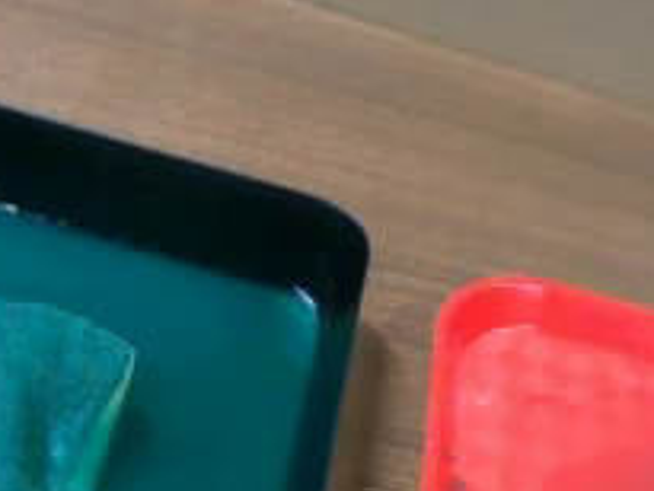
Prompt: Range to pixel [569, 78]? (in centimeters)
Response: 61.4cm

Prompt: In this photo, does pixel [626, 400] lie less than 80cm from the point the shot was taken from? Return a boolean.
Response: true

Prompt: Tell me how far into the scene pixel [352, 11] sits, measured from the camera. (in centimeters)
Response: 60.7cm

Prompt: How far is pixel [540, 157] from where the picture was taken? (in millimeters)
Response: 530mm

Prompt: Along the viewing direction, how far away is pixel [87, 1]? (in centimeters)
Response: 54.2cm

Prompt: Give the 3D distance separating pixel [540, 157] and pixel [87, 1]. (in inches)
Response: 9.7in

